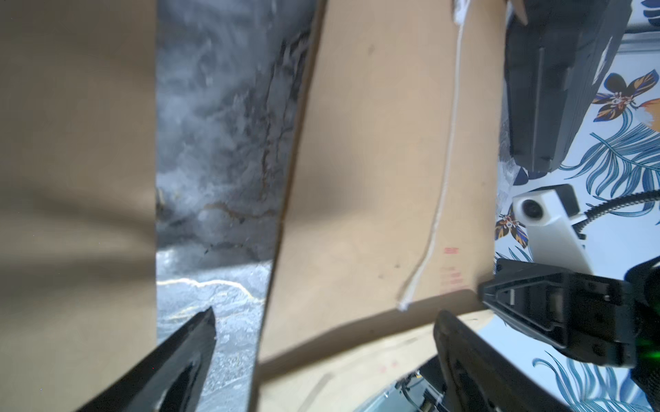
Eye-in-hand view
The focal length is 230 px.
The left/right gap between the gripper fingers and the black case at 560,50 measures 261 millimetres to the right.
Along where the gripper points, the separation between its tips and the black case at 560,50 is 233 millimetres.
